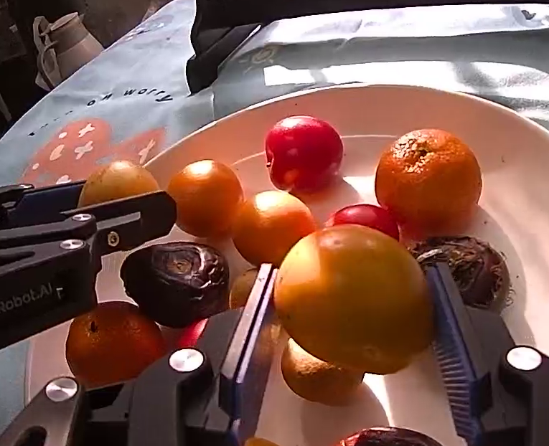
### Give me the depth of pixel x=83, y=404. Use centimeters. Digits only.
7.3

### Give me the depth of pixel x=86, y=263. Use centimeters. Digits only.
11.0

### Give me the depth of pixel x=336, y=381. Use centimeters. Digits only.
13.7

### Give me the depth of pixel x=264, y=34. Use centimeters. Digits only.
40.8

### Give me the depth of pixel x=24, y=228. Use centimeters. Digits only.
12.1

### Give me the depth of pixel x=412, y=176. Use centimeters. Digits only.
16.5

